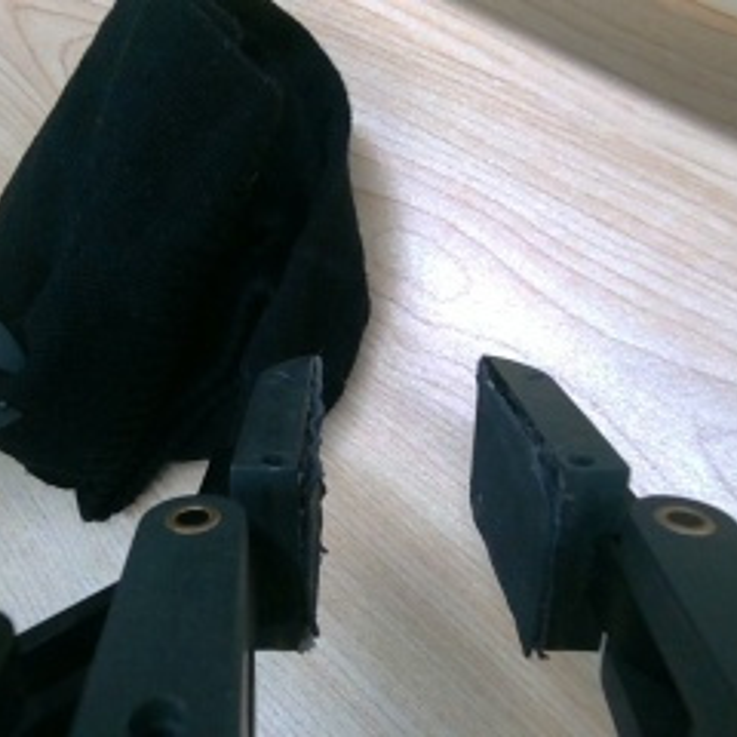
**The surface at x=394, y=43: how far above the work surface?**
It's 0mm up.

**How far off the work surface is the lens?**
It's 136mm up.

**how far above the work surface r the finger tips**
The tips are 28mm up.

